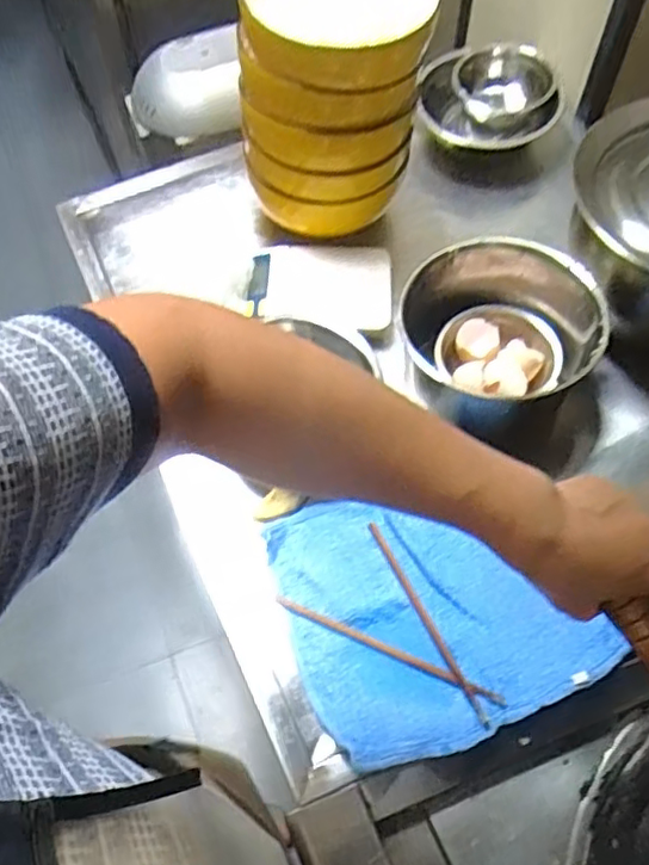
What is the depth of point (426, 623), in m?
0.671
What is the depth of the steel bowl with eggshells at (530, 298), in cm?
73.4
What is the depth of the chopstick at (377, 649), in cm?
66.9
